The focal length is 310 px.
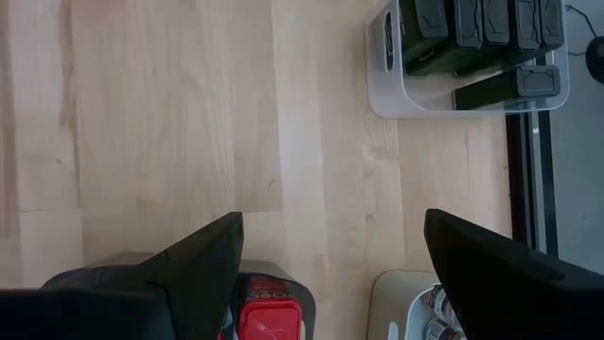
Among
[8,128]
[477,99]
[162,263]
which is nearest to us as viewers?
[162,263]

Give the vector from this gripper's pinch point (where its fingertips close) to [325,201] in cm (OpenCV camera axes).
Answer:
(1.3, 1.3, 22.5)

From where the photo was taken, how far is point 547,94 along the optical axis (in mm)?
302

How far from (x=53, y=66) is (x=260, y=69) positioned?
0.614ft

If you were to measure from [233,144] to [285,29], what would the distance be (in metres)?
0.136

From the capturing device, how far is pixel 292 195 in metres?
0.325

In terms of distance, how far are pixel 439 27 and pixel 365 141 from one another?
0.430 feet

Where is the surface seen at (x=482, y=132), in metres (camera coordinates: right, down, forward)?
(0.229, -0.050, 0.389)

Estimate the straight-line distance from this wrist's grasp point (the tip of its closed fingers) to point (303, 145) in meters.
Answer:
0.226

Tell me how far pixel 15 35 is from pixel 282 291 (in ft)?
1.055

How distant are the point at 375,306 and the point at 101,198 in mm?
294

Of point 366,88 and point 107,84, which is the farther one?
point 366,88

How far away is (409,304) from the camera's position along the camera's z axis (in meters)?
0.270

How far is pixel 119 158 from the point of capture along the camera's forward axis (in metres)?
0.286

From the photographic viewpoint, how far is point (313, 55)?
335 millimetres

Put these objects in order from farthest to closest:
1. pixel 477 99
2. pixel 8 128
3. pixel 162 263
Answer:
pixel 477 99 → pixel 8 128 → pixel 162 263

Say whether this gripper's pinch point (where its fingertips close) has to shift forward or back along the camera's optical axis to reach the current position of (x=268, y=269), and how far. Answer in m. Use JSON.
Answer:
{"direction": "forward", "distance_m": 0.192}

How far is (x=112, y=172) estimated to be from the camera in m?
0.284

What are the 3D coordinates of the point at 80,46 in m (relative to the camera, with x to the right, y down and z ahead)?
(-0.206, -0.116, 0.280)

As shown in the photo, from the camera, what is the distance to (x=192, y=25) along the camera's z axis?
305mm

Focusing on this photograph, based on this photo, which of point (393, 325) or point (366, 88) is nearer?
point (393, 325)

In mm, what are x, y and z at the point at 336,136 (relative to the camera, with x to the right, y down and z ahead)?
(36, -39, 339)

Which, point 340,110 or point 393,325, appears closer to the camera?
point 393,325

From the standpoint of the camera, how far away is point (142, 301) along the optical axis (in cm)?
5.1

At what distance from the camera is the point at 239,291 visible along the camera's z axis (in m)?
0.245

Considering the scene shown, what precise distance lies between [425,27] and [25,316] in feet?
1.016

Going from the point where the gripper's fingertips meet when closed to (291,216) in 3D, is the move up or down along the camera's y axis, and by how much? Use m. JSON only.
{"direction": "down", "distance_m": 0.029}
